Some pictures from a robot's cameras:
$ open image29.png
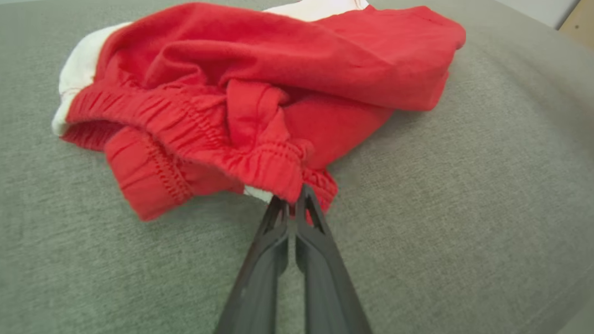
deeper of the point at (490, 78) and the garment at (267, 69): the point at (490, 78)
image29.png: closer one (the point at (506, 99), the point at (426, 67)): the point at (426, 67)
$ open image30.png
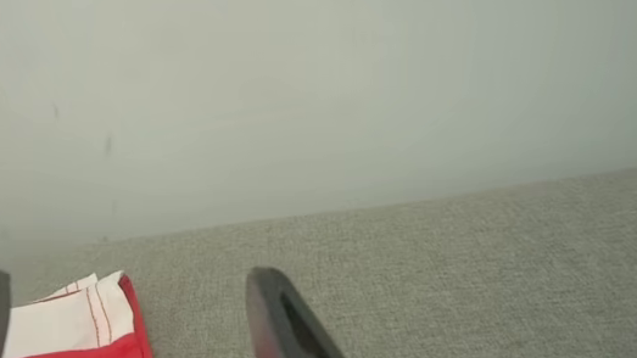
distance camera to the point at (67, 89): 41.1 cm
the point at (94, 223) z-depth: 46.9 cm
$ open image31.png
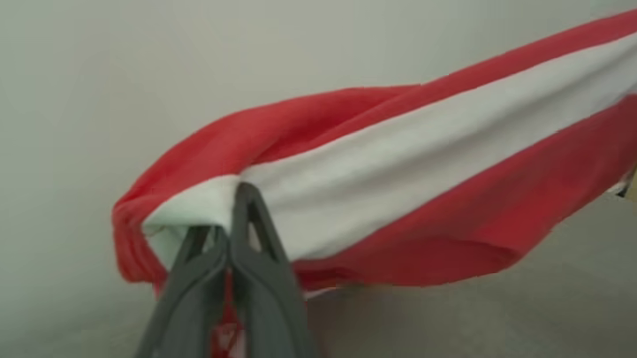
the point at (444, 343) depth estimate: 31.0 cm
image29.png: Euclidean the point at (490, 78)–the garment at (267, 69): 24.3 cm
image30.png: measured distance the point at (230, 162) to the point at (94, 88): 11.6 cm
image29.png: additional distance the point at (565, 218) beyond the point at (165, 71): 5.9 cm
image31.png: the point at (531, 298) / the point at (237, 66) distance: 31.0 cm
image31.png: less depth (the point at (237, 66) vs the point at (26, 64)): the point at (26, 64)
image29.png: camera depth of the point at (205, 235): 12.2 cm
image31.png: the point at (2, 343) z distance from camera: 33.6 cm
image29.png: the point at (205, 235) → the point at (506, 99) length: 26.4 cm
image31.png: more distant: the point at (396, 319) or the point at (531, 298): the point at (531, 298)
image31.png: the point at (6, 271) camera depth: 31.8 cm
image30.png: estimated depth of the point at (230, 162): 45.8 cm
